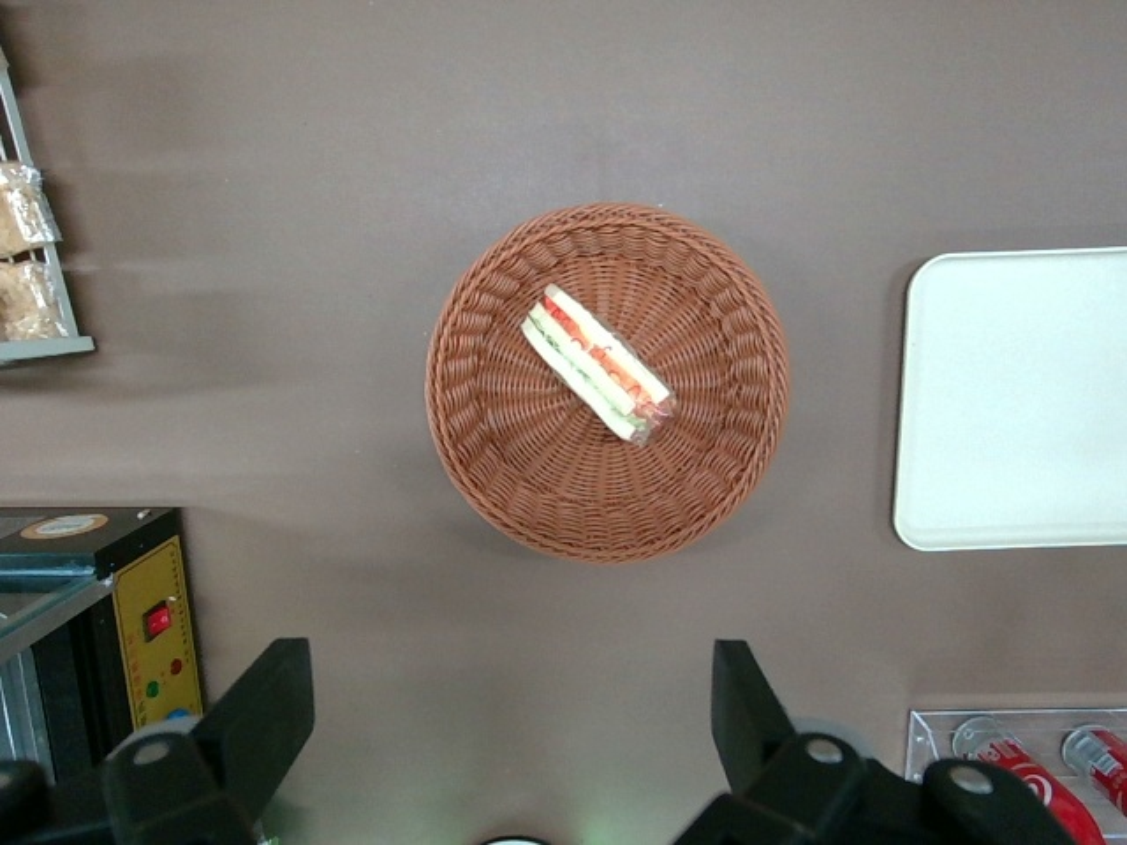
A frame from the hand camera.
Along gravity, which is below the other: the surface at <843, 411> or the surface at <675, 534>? The one that's lower is the surface at <843, 411>.
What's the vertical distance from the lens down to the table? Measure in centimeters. The lens's height over the table is 60.1 cm.
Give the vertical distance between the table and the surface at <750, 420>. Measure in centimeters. Relative to the table, the height of the surface at <750, 420> is 3.8 cm.
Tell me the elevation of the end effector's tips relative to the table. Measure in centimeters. The fingertips are 45.2 cm off the table.
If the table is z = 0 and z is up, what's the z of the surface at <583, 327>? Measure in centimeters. Relative to the table, the height of the surface at <583, 327> is 7.4 cm.
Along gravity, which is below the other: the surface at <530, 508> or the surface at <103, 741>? Of the surface at <530, 508> and the surface at <103, 741>, the surface at <530, 508> is lower.
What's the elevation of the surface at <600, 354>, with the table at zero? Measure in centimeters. Relative to the table, the height of the surface at <600, 354> is 9.5 cm.
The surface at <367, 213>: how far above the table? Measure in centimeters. The surface at <367, 213> is 0.0 cm above the table.
